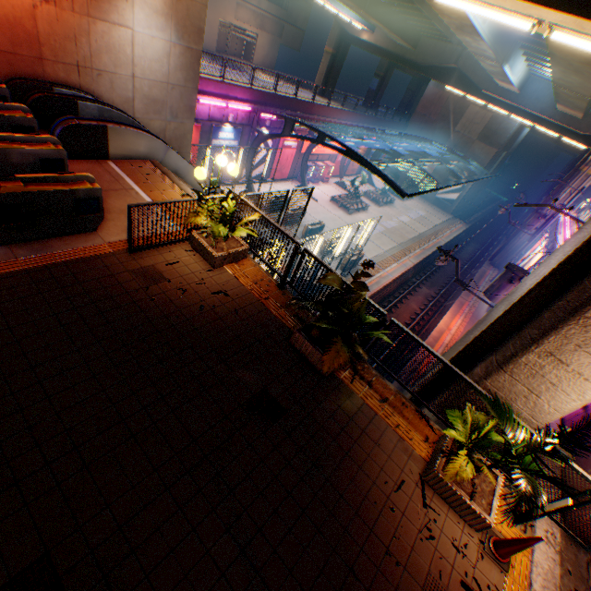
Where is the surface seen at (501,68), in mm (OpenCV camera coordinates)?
(13630, -14972, 19516)

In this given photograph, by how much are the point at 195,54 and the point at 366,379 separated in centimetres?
1533

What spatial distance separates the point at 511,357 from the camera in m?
5.51

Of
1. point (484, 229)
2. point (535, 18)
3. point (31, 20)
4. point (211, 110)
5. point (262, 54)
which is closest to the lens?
point (535, 18)

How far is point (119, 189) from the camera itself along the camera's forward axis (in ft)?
27.1

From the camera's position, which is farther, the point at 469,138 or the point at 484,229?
the point at 484,229

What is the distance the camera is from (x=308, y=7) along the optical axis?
42.4m

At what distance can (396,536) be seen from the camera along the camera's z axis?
430 centimetres

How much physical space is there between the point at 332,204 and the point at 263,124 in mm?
10077

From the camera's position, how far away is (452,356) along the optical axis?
6.99 m

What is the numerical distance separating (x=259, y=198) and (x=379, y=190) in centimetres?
3022

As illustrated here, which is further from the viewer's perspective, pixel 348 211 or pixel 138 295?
pixel 348 211

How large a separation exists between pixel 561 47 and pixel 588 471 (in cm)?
1434

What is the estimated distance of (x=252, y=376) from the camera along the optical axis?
213 inches

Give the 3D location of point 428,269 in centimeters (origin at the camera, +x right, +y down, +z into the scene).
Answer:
(1321, -261, 2925)

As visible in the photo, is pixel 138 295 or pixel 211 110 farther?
pixel 211 110

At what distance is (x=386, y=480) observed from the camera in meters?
4.84

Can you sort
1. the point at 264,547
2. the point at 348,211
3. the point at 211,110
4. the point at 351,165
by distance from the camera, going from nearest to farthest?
the point at 264,547, the point at 211,110, the point at 348,211, the point at 351,165

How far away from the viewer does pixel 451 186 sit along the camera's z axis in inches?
922

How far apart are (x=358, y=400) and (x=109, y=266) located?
18.9 ft

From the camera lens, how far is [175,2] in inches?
449

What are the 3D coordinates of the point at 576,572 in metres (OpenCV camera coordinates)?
(4.62, 4.54, 4.86)

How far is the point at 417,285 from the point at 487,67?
657 inches
